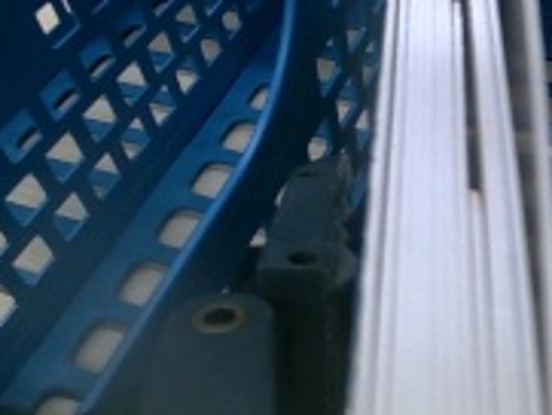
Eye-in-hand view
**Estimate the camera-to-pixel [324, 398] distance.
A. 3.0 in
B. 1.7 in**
A

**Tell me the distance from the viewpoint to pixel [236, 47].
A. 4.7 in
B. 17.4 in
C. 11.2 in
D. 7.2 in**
C

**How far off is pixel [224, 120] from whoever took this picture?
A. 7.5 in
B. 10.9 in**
B

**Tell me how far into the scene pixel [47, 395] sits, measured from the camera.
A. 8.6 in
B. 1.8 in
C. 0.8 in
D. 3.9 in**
A

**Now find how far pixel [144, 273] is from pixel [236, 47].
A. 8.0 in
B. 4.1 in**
B

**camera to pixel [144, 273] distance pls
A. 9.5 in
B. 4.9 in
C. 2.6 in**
A

